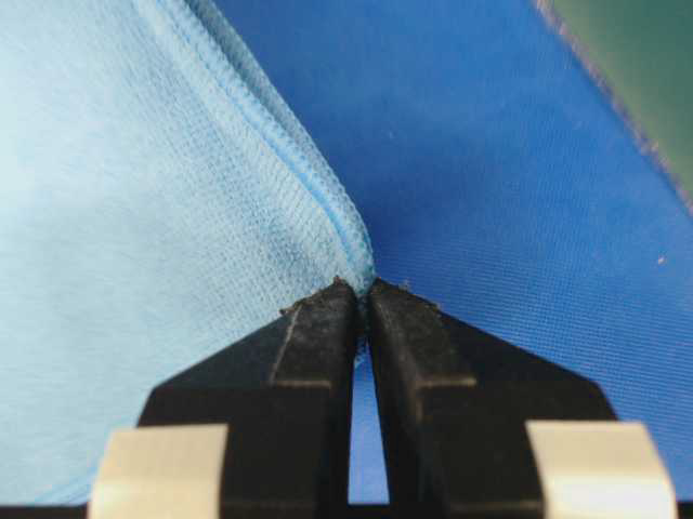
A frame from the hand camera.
- Depth to point column 458, row 469, please. Tell me briefly.
- 3.0in or so.
- Relative to the camera, is point column 357, row 409 farther off than point column 471, row 435? (yes/no)
- Yes
- Find the real distance, not the image one, between point column 471, row 435 and point column 515, row 377. Answer in a sentence.
- The distance is about 0.6in.
- I want to know how far point column 517, row 458 is from the camera. Tell me briefly.
- Around 3.0in.
- Report the depth value at point column 515, row 377. Answer in a sentence.
- It's roughly 3.6in from the lens.
- Quick one: depth of point column 430, row 391? Answer in a sentence.
- I'd estimate 3.4in.
- Point column 613, row 463 — depth? Answer in a sentence.
- The depth is 2.9in.
- Estimate how far point column 357, row 409 lies from point column 613, row 463 in the physical scene. Tell me briefly.
- Best guess: 4.3in.
